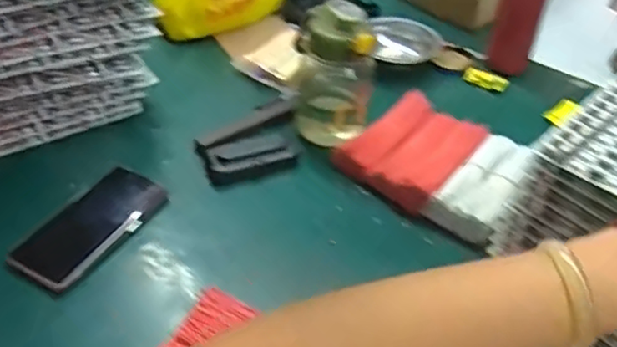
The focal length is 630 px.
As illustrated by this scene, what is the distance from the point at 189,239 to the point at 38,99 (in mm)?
244

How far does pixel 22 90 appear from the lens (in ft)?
2.254

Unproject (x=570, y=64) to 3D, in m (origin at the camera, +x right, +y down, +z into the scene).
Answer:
(0.461, -0.191, 1.111)

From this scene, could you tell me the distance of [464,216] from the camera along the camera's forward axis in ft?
2.139

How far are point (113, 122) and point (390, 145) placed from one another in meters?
0.344

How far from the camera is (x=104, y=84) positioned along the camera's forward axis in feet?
2.432

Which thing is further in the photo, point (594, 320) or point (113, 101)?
point (113, 101)

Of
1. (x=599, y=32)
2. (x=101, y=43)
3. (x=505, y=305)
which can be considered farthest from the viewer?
(x=599, y=32)

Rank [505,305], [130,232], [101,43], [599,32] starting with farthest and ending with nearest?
[599,32] > [101,43] > [130,232] > [505,305]

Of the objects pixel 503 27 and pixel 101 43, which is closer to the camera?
pixel 101 43

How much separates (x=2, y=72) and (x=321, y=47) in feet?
1.146

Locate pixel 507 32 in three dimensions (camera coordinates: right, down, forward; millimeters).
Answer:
(268, -191, 848)

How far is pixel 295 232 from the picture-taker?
2.202 feet

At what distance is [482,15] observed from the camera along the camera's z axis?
3.131 ft

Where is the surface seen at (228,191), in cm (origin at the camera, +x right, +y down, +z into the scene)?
(-9.1, 2.1, 70.9)

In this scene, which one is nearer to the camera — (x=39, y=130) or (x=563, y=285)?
(x=563, y=285)

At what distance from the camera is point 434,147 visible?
731mm

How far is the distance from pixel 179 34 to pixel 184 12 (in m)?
0.041

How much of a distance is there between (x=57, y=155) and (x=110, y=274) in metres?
0.205

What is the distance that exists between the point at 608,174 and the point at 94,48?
54.3cm

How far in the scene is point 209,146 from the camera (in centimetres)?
73.3

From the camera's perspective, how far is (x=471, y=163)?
709 millimetres

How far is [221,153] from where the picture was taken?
2.337 feet
